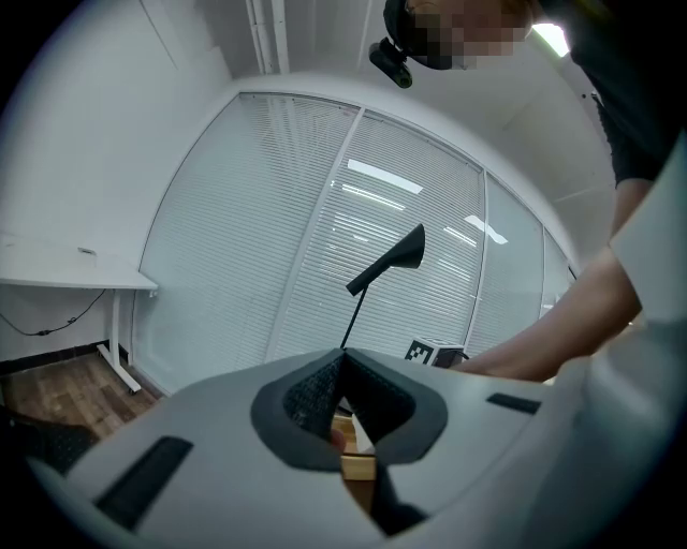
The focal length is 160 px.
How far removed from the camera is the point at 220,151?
733 millimetres

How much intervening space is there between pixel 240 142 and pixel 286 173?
436mm

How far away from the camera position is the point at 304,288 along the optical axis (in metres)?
0.759

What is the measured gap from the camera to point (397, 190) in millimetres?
836

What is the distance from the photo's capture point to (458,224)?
0.869 meters

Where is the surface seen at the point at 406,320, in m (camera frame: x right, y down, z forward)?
(0.327, 0.251, 0.795)

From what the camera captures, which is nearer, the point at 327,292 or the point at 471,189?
the point at 327,292

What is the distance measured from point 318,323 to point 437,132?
1.579 metres

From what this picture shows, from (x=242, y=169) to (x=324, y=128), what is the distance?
0.568m

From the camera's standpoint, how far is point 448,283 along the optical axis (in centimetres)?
83.5

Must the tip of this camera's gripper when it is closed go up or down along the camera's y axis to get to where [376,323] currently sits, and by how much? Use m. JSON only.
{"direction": "down", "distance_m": 0.203}

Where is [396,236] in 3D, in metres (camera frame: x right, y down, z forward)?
(0.279, -0.188, 0.817)

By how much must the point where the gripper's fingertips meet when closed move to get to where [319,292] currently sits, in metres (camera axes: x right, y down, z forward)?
(-0.123, 0.043, 0.655)

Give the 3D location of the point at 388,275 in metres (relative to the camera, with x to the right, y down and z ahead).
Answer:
(0.224, 0.015, 0.798)

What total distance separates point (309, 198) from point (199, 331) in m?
0.943

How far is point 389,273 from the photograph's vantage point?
79.9cm

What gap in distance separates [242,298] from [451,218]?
4.158 feet

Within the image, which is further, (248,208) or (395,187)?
(395,187)

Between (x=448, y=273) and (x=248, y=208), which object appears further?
(x=448, y=273)

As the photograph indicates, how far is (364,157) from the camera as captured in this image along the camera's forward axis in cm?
82.8

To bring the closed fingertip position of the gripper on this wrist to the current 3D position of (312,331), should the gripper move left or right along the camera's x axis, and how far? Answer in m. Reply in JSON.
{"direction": "left", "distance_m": 0.157}

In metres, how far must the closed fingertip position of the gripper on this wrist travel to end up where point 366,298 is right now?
0.683

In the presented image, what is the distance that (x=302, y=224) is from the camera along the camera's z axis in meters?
0.771

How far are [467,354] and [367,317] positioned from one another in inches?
28.65

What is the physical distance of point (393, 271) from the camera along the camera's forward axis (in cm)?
80.2
